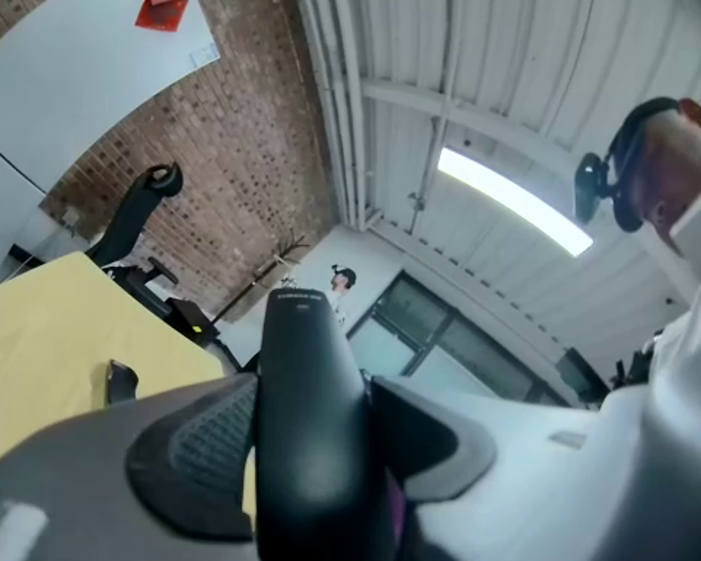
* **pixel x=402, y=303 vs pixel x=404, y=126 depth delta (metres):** 1.26
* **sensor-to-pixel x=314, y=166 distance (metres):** 2.13
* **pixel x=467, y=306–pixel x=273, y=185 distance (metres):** 2.65
